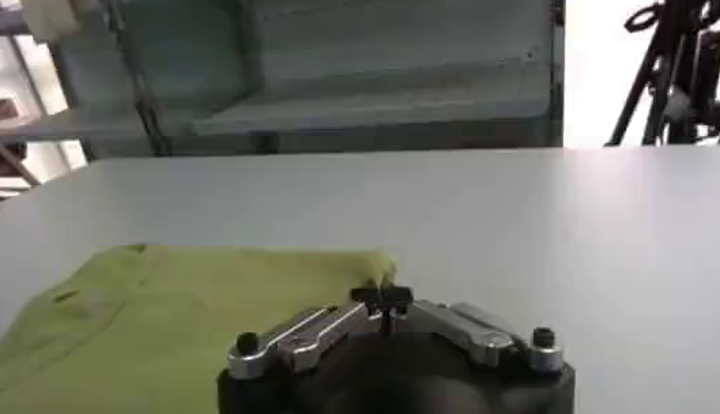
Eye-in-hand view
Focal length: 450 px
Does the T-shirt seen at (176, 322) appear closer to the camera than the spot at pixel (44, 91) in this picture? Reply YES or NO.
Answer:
YES
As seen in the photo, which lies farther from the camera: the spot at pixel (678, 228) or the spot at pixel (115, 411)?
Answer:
the spot at pixel (678, 228)
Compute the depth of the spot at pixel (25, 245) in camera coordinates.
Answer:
49.8 centimetres
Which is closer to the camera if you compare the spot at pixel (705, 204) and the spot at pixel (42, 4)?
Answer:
the spot at pixel (705, 204)
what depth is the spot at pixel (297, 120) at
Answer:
110.5 centimetres
